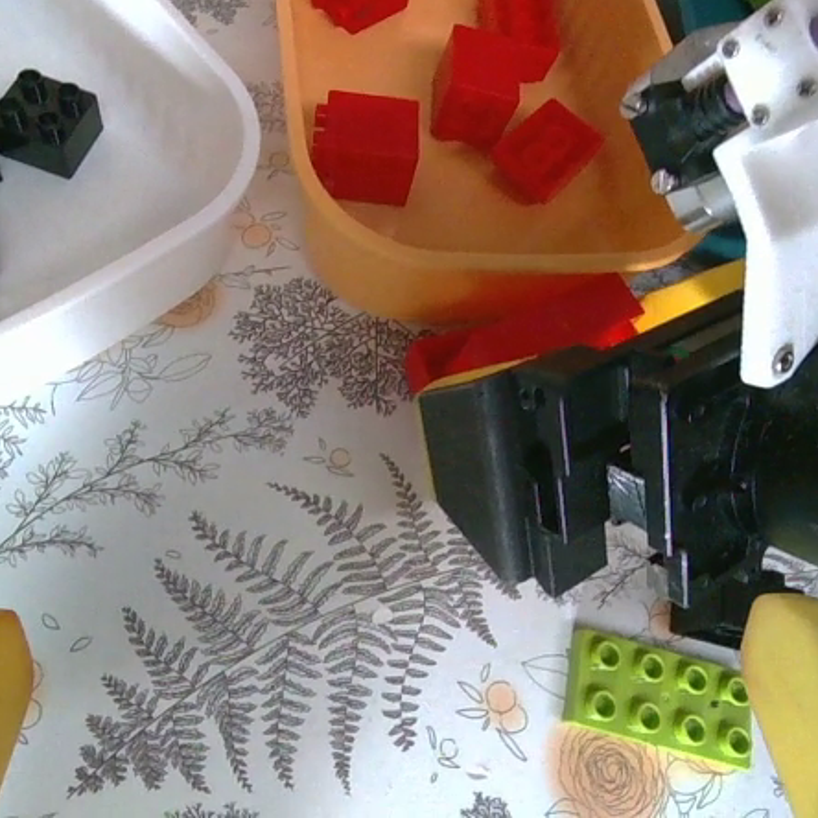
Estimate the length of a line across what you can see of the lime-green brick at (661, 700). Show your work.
True size ≈ 3.1 cm
Edges: (650, 743), (675, 653)
Size in pixels = √((675 − 650)² + (743 − 653)²) = 93 px
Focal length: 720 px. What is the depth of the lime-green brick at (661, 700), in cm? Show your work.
Depth = focal length × true size ÷ size in pixels = 720 × 3.1 ÷ 93 = 24.0 cm
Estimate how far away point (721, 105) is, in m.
0.147
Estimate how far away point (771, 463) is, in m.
0.156
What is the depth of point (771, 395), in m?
0.157
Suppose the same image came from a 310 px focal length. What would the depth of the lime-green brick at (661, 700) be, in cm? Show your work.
Depth = focal length × true size ÷ size in pixels = 310 × 3.1 ÷ 93 = 10.3 cm
